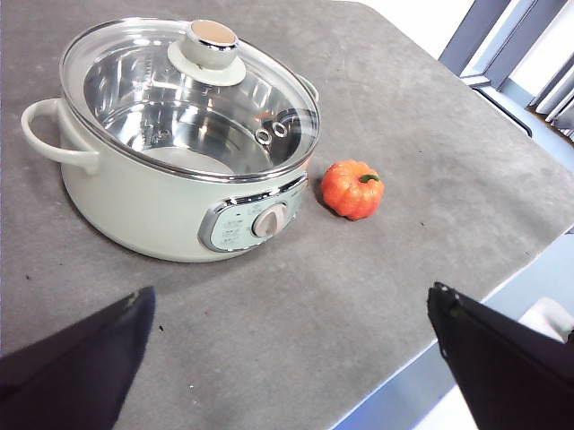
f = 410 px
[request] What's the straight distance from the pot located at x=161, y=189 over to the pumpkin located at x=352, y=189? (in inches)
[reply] 10
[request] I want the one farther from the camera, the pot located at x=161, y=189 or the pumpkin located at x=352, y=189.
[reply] pumpkin
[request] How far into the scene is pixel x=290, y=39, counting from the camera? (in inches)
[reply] 33
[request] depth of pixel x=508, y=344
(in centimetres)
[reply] 9
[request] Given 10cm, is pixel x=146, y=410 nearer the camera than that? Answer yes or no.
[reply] No.
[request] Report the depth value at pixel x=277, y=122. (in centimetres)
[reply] 47
